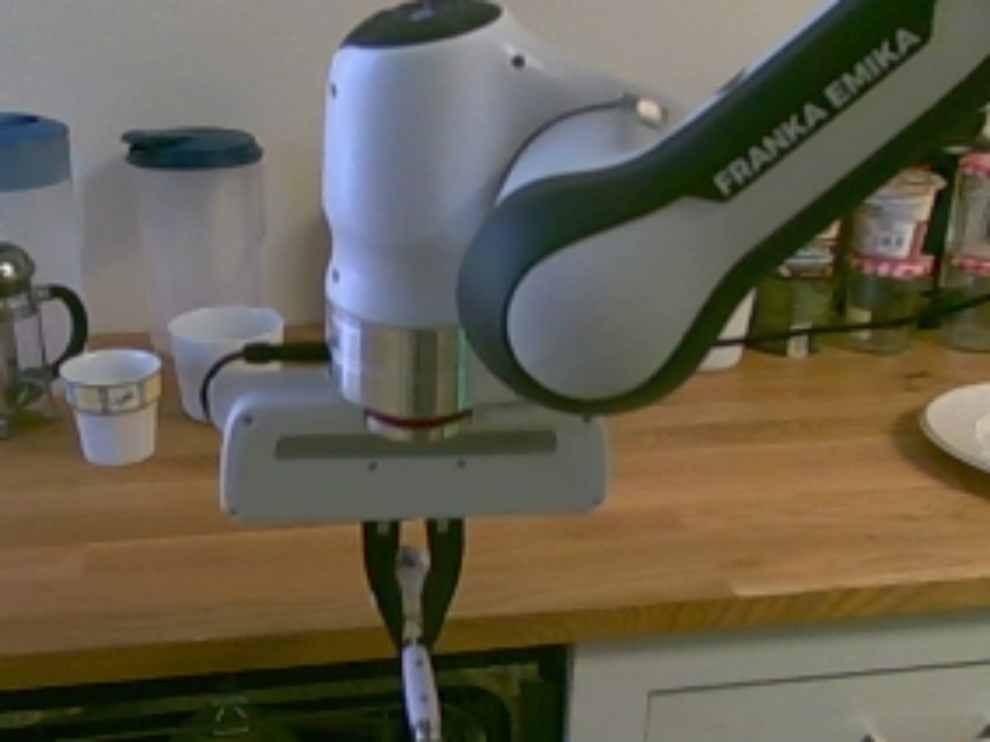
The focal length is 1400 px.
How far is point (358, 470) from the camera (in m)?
0.703
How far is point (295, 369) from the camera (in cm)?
68.3
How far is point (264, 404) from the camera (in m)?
0.680
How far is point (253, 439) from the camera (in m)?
0.689
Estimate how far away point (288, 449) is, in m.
0.697
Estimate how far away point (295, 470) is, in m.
0.701
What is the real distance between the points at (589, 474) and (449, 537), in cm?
8.3
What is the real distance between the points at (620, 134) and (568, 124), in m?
0.028
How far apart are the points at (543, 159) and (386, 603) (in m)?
0.278
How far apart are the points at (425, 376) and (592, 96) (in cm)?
14.4
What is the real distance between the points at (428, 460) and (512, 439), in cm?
4.3
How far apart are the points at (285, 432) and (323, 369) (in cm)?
3.6
